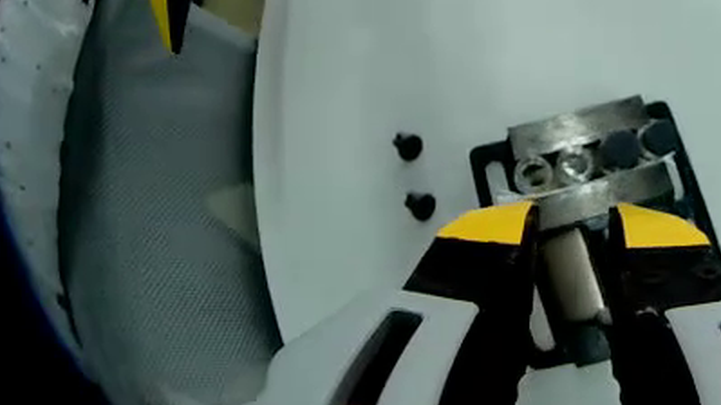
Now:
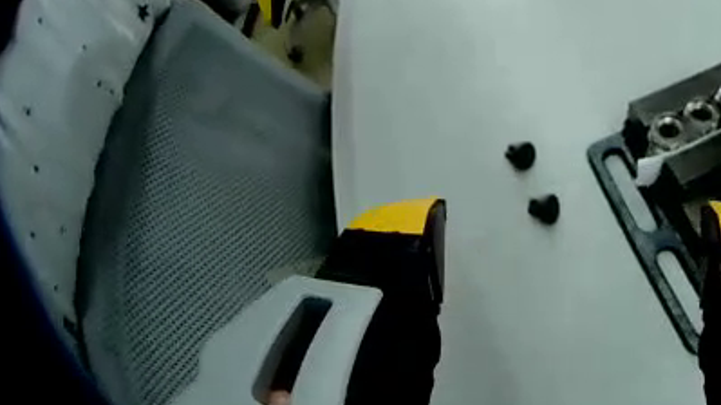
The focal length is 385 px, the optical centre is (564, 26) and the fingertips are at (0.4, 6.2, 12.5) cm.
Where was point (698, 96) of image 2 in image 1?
[579, 139]
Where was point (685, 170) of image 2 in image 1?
[547, 216]
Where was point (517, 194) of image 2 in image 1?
[398, 184]
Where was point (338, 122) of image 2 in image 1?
[261, 79]
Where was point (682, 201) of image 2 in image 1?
[539, 245]
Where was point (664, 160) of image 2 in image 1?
[526, 199]
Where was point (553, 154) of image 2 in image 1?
[439, 151]
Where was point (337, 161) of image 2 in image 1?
[257, 124]
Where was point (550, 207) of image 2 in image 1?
[425, 205]
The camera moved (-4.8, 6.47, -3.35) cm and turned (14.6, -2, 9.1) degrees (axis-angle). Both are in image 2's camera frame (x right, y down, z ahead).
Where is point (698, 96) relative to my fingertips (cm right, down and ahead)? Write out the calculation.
Same point in image 1: (579, 139)
Lens distortion: small
With the camera's turn undone = (579, 139) rotated by (-14.6, 2, -9.1) degrees = (623, 251)
Parallax in y = 251 - 96 = 155 px
Pixels from centre = 251 - 26 = 225 px
Depth = (focal length * move down - pixels from centre * move ahead) / parallax = (385 * 6.47 - 225 * (-3.35)) / 155 = (2490.95 - (-753.75)) / 155 = 3244.7 / 155 = 20.9 cm
Right of the camera ≈ 7.7 cm
Down from the camera ≈ 4.0 cm
Offset = (right, down, depth) - fingertips = (7.7, 4.0, 20.9) - (0.4, 6.2, 12.5) = (7.3, -2.2, 8.4) cm
Between the fingers? no
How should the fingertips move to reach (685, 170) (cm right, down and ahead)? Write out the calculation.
Same point in image 1: (547, 216)
Lens distortion: large, but it has little effect on this depth
With the camera's turn undone = (547, 216) rotated by (-14.6, 2, -9.1) degrees = (603, 358)
Parallax in y = 358 - 170 = 188 px
Pixels from centre = 358 - 26 = 332 px
Depth = (focal length * move down - pixels from centre * move ahead) / parallax = (385 * 6.47 - 332 * (-3.35)) / 188 = (2490.95 - (-1112.2)) / 188 = 3603.15 / 188 = 19.2 cm
Right of the camera ≈ 6.5 cm
Down from the camera ≈ 7.8 cm
Offset = (right, down, depth) - fingertips = (6.5, 7.8, 19.2) - (0.4, 6.2, 12.5) = (6.1, 1.6, 6.7) cm
Between the fingers? no
